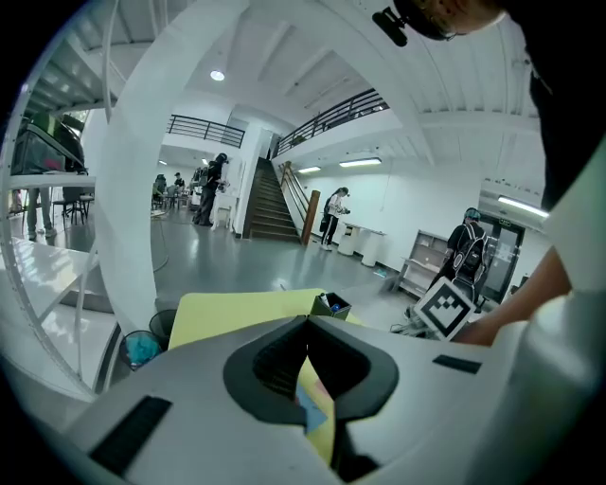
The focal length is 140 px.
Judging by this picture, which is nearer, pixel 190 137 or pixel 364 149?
pixel 364 149

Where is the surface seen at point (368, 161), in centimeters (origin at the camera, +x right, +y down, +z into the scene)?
(138.2, -180.2, 270.2)

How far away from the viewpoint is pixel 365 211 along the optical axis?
3.304 metres

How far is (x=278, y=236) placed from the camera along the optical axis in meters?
3.072

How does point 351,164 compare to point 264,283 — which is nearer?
point 264,283

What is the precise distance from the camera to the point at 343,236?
3337 mm

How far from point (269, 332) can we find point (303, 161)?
511.2 cm

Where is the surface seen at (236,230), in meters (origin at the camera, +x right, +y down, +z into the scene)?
(-1.279, -0.263, 2.525)

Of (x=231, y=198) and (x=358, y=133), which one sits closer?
(x=358, y=133)

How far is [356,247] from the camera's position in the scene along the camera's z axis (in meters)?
3.408

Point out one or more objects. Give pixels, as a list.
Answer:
- box (333, 302)
- notebook (311, 411)

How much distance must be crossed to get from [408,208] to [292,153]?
3679mm

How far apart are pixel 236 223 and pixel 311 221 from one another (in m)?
1.603

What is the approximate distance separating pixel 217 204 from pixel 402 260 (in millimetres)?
3975

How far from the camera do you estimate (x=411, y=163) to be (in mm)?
2468

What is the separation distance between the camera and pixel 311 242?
144.14 inches

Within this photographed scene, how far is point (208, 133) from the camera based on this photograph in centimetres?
393.9

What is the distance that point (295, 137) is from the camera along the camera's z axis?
422.8 cm
